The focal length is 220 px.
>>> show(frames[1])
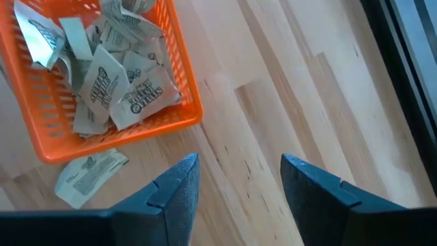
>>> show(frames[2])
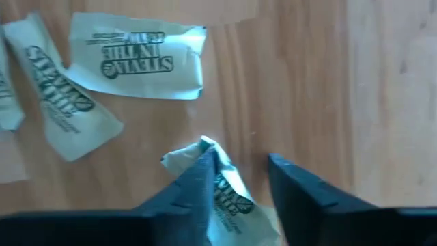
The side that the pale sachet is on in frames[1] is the left.
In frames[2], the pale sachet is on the left.
